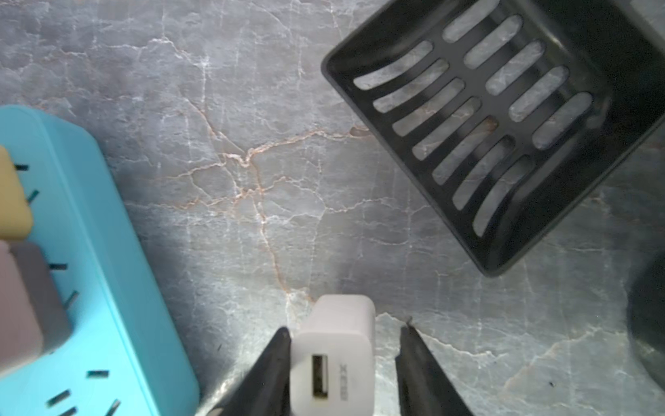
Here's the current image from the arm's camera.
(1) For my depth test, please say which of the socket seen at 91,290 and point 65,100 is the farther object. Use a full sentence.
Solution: As for the socket seen at 91,290 and point 65,100, the farther away is point 65,100.
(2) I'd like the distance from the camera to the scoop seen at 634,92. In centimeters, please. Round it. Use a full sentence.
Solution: In this image, the depth of the scoop seen at 634,92 is roughly 11 cm.
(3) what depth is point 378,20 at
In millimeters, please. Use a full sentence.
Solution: The depth of point 378,20 is 101 mm.
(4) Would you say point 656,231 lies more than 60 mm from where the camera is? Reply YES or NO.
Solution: YES.
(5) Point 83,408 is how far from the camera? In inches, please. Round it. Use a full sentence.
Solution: Point 83,408 appears at a camera distance of 4 in.
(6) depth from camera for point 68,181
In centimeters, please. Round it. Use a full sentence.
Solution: Looking through the camera, point 68,181 is about 11 cm away.
